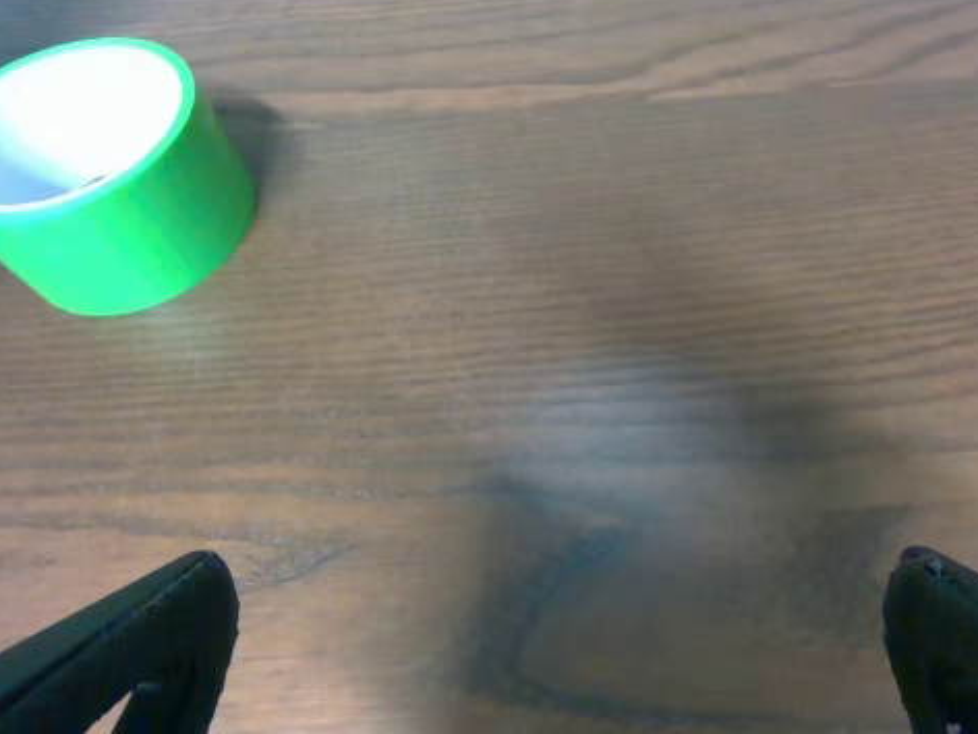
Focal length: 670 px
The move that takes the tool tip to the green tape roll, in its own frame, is 8in to the left, 1in up and 8in forward.
